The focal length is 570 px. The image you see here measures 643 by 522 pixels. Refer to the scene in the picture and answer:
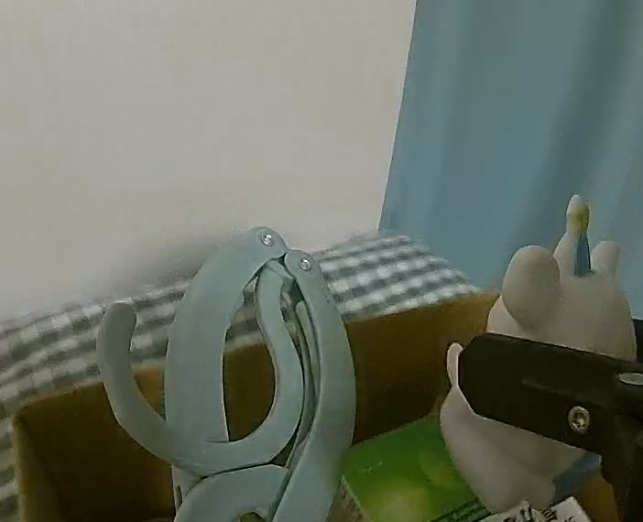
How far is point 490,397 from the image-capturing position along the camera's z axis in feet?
0.460

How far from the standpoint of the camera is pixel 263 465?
0.340 ft

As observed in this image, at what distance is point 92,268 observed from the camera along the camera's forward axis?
0.345 meters

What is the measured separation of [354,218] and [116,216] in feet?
0.640

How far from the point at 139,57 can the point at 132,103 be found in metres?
0.029

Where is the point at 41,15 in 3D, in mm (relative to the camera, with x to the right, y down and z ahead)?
(-140, -143, 257)

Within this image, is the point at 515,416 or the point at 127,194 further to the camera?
the point at 127,194

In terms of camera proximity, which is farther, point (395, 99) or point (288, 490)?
point (395, 99)

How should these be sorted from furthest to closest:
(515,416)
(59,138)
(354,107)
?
(354,107) > (59,138) > (515,416)

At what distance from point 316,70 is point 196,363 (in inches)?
12.24

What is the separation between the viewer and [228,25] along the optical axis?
325 millimetres

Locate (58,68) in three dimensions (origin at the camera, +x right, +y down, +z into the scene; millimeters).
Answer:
(-137, -115, 277)

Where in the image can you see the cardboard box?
(52, 472)

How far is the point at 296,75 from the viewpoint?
0.370 meters

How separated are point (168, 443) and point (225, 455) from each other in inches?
0.44

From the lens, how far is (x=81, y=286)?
1.133 feet

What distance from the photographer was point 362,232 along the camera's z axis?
0.475 metres

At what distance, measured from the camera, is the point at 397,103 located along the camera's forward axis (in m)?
0.430
